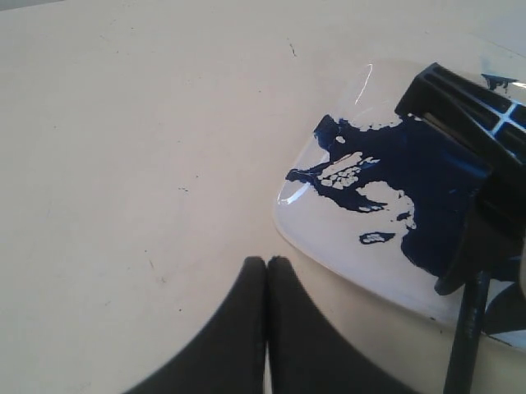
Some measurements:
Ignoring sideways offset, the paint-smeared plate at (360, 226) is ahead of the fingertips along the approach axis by 15 cm.
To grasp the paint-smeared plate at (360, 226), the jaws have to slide right.
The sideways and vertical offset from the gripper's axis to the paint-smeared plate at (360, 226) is 7 cm right and 6 cm down.
